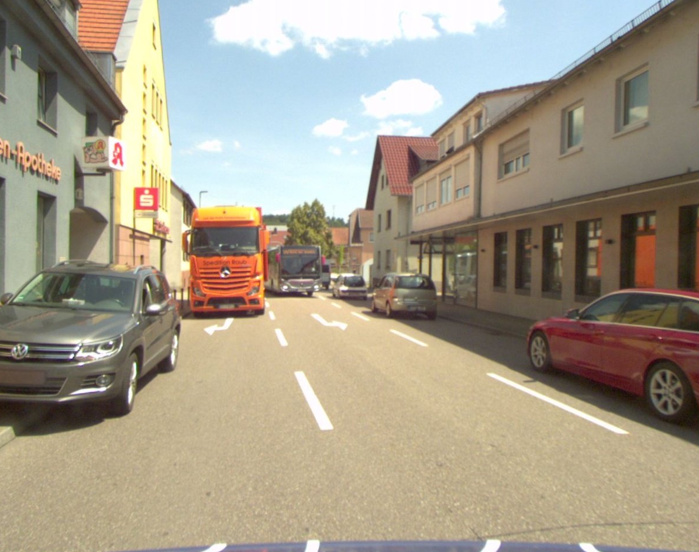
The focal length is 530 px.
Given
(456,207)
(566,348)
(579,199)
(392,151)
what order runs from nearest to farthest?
(566,348) < (579,199) < (456,207) < (392,151)

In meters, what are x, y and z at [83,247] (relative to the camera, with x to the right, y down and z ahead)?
(-7.69, -0.82, 14.83)

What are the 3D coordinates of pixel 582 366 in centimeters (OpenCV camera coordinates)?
(309, 122, 737)

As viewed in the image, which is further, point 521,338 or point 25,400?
point 521,338

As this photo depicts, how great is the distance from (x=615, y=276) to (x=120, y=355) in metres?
11.5

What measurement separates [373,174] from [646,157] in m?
31.9

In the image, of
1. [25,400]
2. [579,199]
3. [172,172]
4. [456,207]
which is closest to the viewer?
[25,400]

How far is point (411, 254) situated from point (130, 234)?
2213cm

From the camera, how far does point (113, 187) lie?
15.1 meters

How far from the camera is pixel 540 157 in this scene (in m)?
16.9

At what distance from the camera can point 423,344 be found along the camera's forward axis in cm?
1239

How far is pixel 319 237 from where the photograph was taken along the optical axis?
76.4 meters

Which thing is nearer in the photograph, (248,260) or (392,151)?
(248,260)

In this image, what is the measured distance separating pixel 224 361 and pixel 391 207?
30301 mm

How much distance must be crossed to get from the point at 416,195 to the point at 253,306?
16.3 m

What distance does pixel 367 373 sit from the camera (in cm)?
846

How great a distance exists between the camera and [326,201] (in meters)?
77.8

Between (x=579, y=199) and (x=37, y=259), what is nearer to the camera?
(x=37, y=259)

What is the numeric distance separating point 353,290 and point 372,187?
17326 mm

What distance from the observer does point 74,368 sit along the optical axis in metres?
5.07

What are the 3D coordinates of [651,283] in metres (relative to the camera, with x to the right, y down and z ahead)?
(7.10, 0.19, 13.19)

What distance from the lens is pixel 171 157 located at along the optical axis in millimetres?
26895

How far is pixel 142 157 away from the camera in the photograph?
64.2 ft
